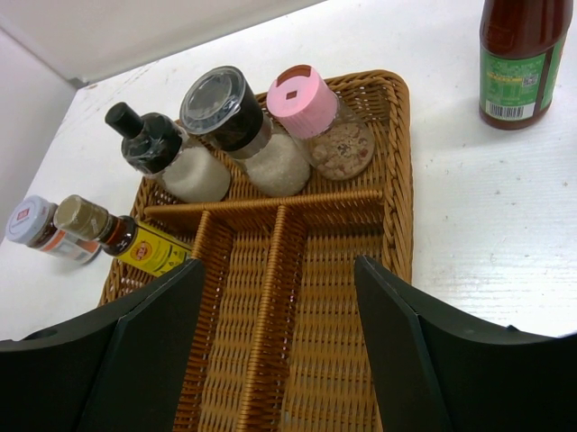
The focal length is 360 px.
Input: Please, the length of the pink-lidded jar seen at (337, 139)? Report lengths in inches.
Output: Looks like 4.5 in.
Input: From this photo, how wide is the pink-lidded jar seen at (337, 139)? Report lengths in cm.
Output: Close to 4.6 cm.
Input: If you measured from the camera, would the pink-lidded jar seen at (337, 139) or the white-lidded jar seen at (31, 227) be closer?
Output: That's the pink-lidded jar.
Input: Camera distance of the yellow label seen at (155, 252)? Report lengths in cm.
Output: About 31.6 cm.
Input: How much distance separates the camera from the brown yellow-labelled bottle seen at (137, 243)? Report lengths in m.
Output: I'd say 0.297 m.
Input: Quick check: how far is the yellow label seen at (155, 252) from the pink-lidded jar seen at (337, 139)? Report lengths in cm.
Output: Just about 18.8 cm.
